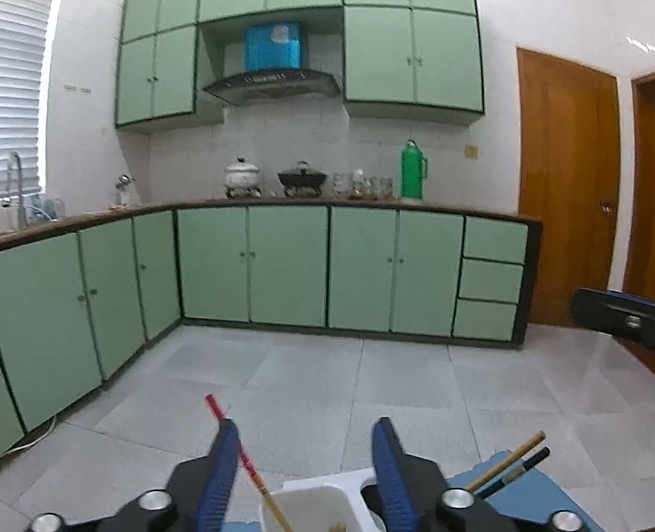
Q: For this image, is the spot at [552, 377] less than 0.9 m away from the camera?
A: no
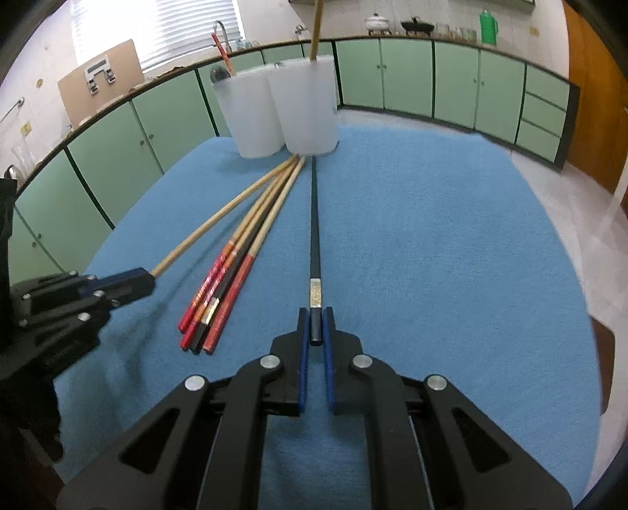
Q: For this image, is the spot at [318, 462] less than 0.036 m away from the camera?
A: no
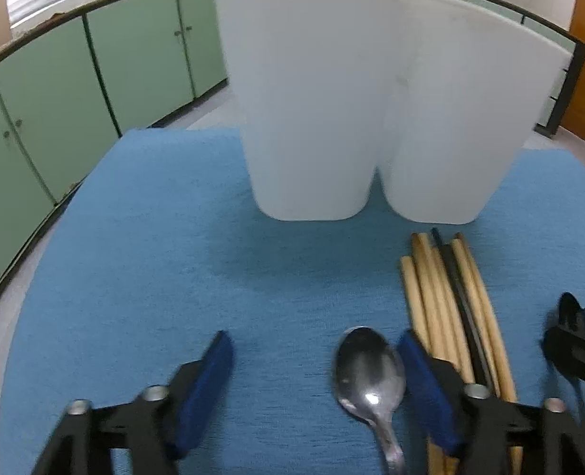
Q: For this image, is the spot at [325, 188] less than 0.2 m away from the camera?
A: yes
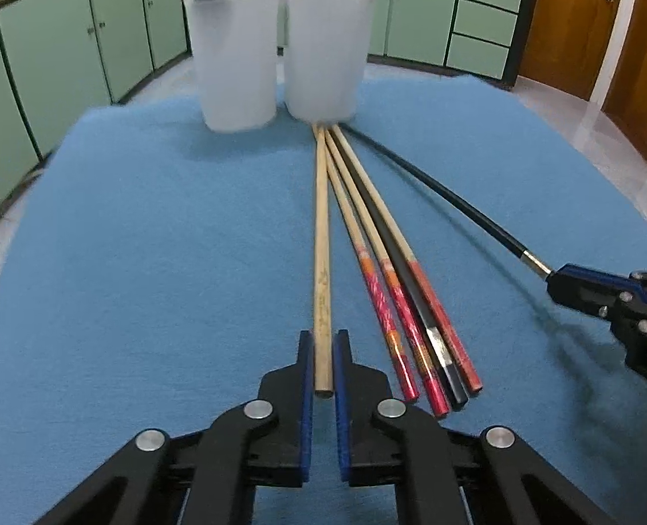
Q: For this image, is the spot at [488, 71] less than 1 m away from the camera?
A: no
